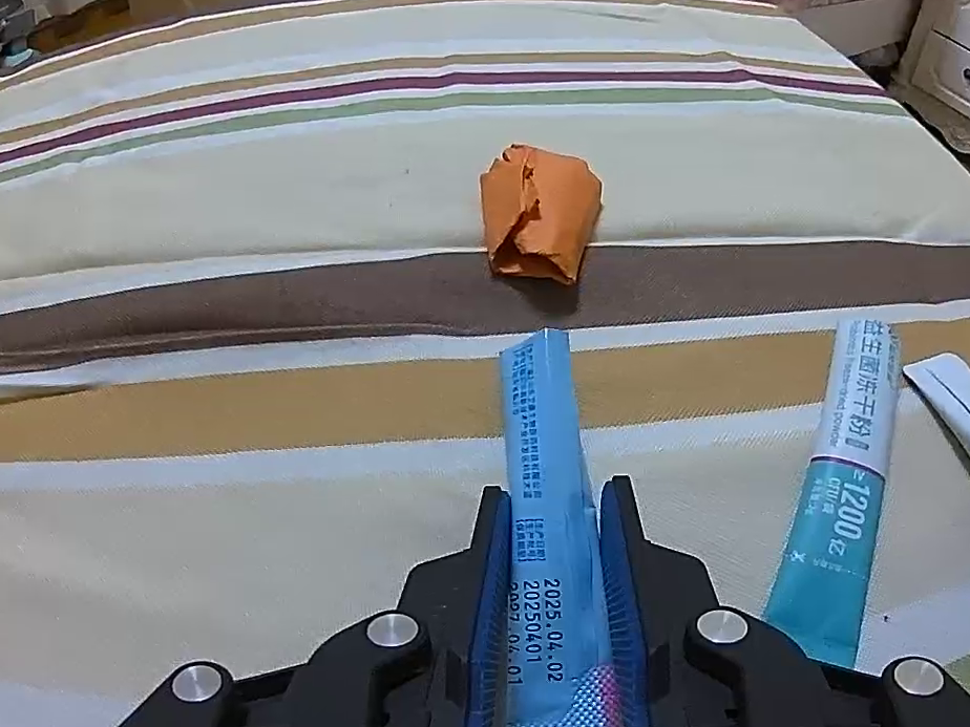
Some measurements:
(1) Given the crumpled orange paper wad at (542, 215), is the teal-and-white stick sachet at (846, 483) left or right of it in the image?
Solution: Right
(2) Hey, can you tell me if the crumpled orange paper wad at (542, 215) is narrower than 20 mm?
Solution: No
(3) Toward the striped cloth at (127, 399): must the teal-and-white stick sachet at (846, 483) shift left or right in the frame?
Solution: Left
